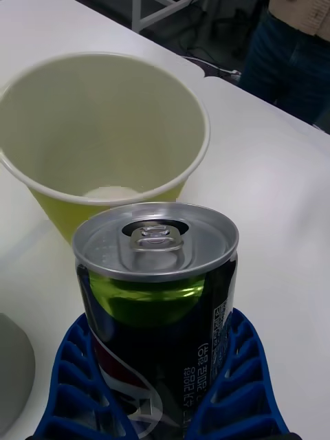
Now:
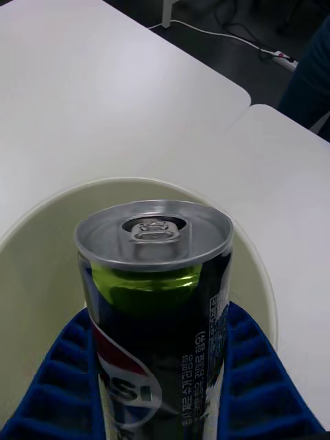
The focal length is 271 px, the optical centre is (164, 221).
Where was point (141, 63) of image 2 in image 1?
[113, 45]
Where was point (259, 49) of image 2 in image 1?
[218, 68]
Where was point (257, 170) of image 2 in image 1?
[212, 121]
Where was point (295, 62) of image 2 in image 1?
hidden
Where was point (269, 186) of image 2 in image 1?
[222, 133]
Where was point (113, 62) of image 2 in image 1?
[89, 43]
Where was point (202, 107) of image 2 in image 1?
hidden
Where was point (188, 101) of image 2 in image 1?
hidden
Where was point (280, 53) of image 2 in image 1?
[236, 71]
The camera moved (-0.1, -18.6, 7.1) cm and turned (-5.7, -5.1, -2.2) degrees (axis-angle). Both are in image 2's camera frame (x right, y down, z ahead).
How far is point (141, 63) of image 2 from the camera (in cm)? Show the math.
Same point in image 1: (113, 45)
Lens distortion: small
With the camera's turn undone = (113, 45) rotated by (5.7, 5.1, 2.2) degrees = (143, 5)
Shift in y = 5 - 63 = -58 px
Pixels from centre = 5 - 221 = -216 px
Depth = (focal length * move down - pixels from centre * move ahead) / shift = (271 * (-18.6) - (-216) * 7.1) / (-58) = (-5040.6 - (-1533.6)) / (-58) = -3507 / (-58) = 60.5 cm
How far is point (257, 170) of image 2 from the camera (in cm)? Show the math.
Same point in image 1: (212, 121)
Lens distortion: small
With the camera's turn undone = (212, 121) rotated by (5.7, 5.1, 2.2) degrees = (245, 89)
Shift in y = 89 - 170 = -81 px
Pixels from centre = 89 - 221 = -132 px
Depth = (focal length * move down - pixels from centre * move ahead) / shift = (271 * (-18.6) - (-132) * 7.1) / (-81) = (-5040.6 - (-937.2)) / (-81) = -4103.4 / (-81) = 50.7 cm
